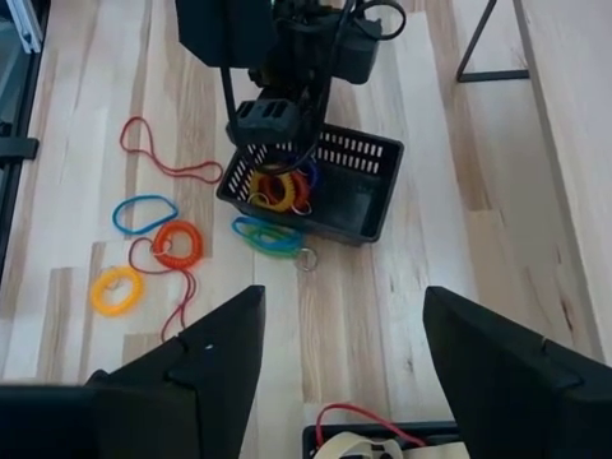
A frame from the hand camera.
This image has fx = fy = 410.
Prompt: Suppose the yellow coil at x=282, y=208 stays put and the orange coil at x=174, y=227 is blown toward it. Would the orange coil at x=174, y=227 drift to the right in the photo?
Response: yes

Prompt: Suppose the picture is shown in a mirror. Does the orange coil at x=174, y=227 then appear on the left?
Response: no

